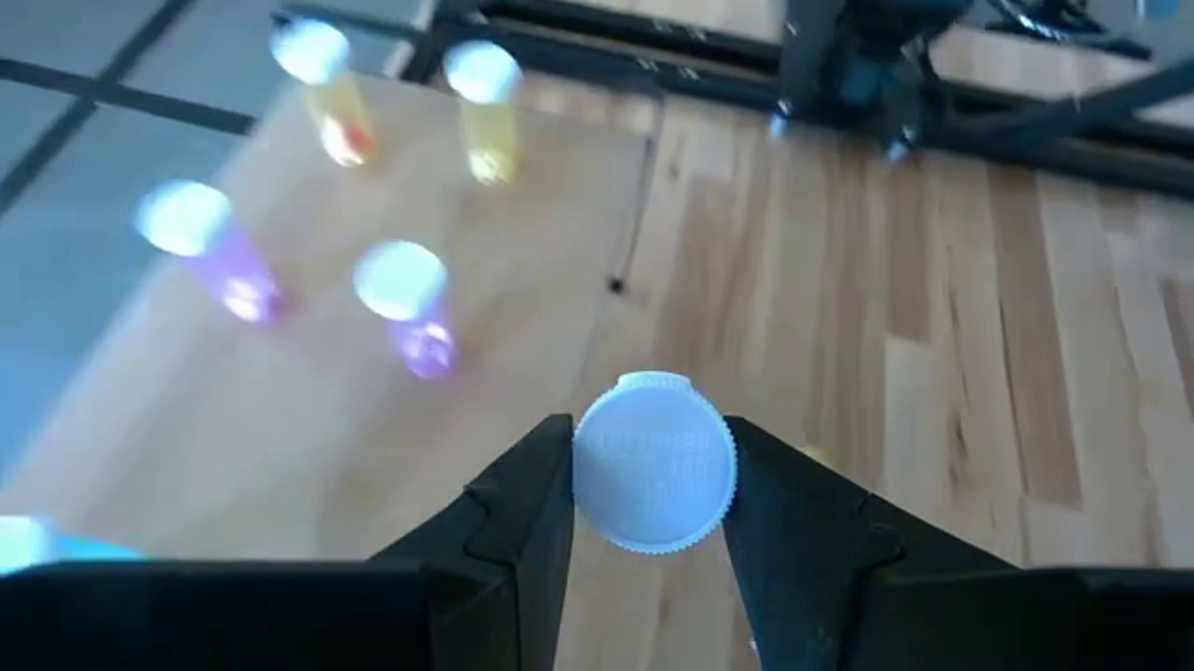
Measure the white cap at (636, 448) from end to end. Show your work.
Actual size ≈ 2.6 cm
Edge pixels: (593, 403), (711, 528)
Size in pixels = √((711 − 593)² + (528 − 403)²) = 172 px
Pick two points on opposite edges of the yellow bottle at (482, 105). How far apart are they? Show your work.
Actual size ≈ 6.5 cm
Edge pixels: (482, 41), (482, 183)
Size in pixels = 183 − 41 = 142 px
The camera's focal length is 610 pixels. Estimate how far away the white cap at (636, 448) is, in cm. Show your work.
Depth = focal length × actual size ÷ size in pixels = 610 × 2.6 ÷ 172 = 9.2 cm
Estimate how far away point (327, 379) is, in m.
0.246
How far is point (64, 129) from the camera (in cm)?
154.1
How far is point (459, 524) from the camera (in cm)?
6.6
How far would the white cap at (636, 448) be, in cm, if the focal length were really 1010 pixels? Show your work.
Depth = focal length × actual size ÷ size in pixels = 1010 × 2.6 ÷ 172 = 15.3 cm
